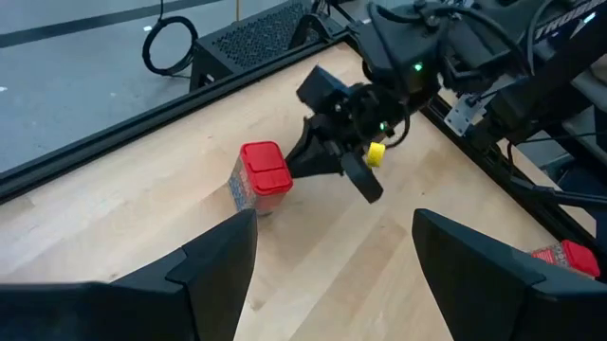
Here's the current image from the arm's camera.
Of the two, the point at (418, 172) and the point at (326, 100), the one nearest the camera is the point at (326, 100).
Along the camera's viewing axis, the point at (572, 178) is 1211 mm out.
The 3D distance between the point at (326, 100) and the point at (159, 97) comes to 1337 mm.
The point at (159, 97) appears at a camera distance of 1418 mm.
